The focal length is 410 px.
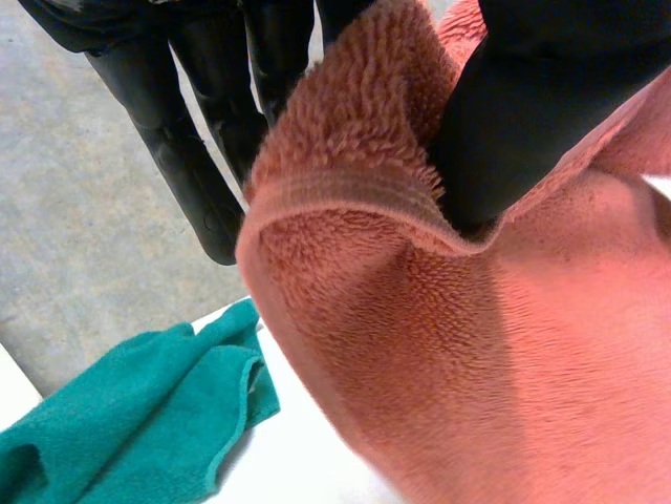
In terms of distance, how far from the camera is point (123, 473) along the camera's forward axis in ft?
1.129

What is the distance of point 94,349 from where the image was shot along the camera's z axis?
0.682m

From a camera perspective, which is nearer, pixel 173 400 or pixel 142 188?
pixel 173 400

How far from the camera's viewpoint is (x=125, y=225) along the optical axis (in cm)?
65.5

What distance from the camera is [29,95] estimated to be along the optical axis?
0.581 m

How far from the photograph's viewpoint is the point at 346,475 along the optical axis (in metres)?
0.298

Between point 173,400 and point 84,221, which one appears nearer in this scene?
point 173,400

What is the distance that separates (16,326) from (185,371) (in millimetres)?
417

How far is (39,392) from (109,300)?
0.604ft

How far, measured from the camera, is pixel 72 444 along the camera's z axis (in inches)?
13.18

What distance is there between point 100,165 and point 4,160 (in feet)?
0.401

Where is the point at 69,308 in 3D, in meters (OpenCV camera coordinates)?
(-0.429, 0.085, 0.657)

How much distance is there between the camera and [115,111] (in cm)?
61.7

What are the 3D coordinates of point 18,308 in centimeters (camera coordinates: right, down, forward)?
(-49.5, 8.2, 63.4)

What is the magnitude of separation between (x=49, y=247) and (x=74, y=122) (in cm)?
19.4

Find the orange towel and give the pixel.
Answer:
(440,345)

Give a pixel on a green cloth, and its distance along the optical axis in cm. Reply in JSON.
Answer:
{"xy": [135, 421], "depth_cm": 36.8}

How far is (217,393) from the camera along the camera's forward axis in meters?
0.381

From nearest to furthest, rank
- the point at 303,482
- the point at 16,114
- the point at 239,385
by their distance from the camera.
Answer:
1. the point at 303,482
2. the point at 239,385
3. the point at 16,114
